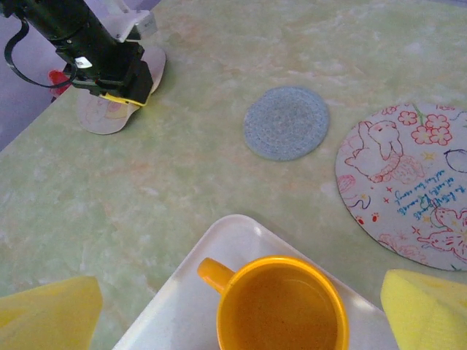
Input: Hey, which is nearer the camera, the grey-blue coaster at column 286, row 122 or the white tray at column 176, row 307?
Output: the white tray
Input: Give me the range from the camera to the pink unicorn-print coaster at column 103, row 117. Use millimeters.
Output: 447 mm
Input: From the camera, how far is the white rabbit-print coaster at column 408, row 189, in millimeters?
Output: 281 mm
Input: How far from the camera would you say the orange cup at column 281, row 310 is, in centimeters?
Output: 25.7 cm
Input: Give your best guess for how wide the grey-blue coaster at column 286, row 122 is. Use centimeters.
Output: 10.5 cm
